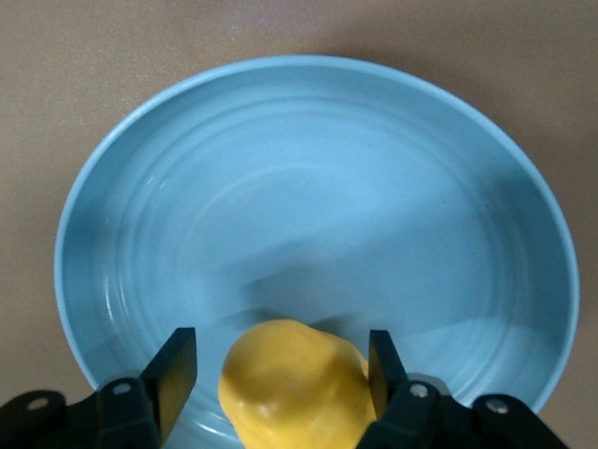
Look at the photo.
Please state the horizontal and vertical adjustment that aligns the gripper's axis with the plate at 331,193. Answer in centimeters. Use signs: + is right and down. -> [1.9, -6.2]
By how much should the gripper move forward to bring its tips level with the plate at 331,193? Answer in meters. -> 0.006
